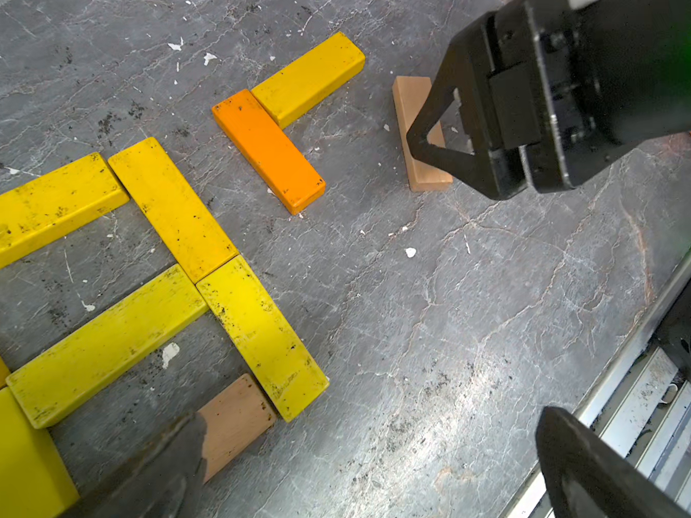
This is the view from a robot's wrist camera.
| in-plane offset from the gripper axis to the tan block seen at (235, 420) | Left by 0.07 m, down by 0.07 m |
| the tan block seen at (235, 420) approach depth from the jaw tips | 0.06 m |
